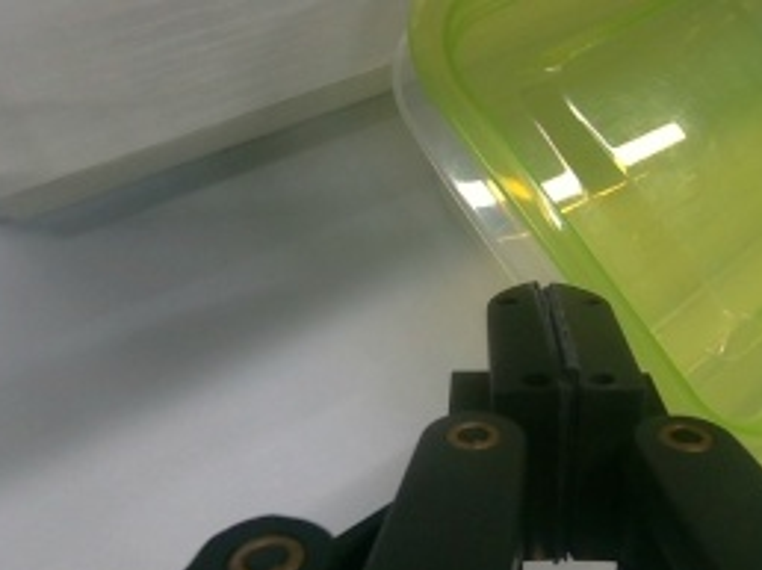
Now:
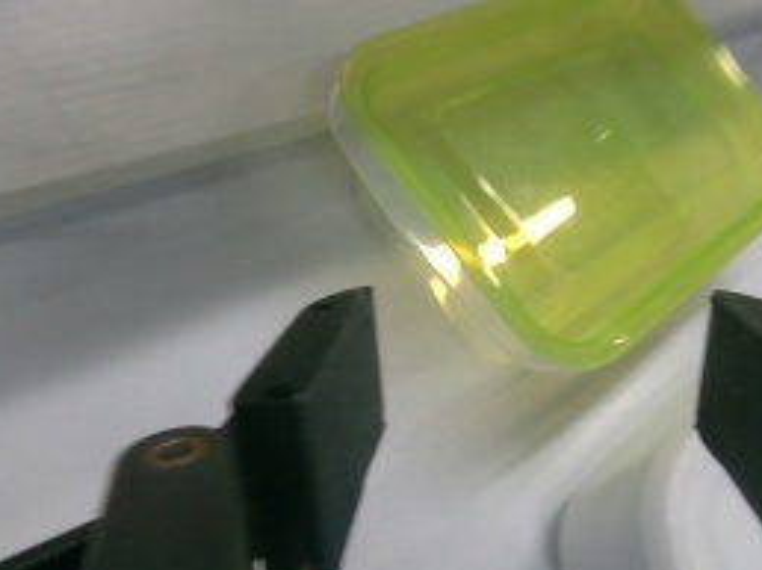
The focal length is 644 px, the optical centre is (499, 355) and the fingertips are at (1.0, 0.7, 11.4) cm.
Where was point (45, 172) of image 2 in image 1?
[117, 141]
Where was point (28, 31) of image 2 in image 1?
out of view
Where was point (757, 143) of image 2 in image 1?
out of view
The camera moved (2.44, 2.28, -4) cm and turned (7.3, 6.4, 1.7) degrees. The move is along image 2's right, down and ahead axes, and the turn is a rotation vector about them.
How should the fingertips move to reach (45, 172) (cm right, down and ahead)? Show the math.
Same point in image 1: (117, 141)
Lens distortion: small
Corrected for the turn = (117, 141) rotated by (-7.3, -6.4, -1.7) degrees = (22, 229)
Disparity in y = 229 - 172 = 57 px
Pixels from centre = 229 - 355 = -126 px
Depth = (focal length * move down - pixels from centre * move ahead) / disparity = (644 * 2.28 - (-126) * (-4)) / 57 = (1468.32 - 504) / 57 = 964.32 / 57 = 16.9 cm
Right of the camera: about -12.1 cm
Down from the camera: about -4.8 cm
Offset = (right, down, depth) - fingertips = (-12.1, -4.8, 16.9) - (1.0, 0.7, 11.4) = (-13.1, -5.5, 5.5) cm
Would closing now pinch that exact spot? no
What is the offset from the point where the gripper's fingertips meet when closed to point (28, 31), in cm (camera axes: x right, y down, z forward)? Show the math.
Same point in image 1: out of view, so can't triangulate
Depth by eye: about 17.6 cm
Right of the camera: about -13.0 cm
Down from the camera: about -9.0 cm
Offset = (right, down, depth) - fingertips = (-13.0, -9.0, 17.6) - (1.0, 0.7, 11.4) = (-14.0, -9.7, 6.2) cm
Would closing now pinch that exact spot? no
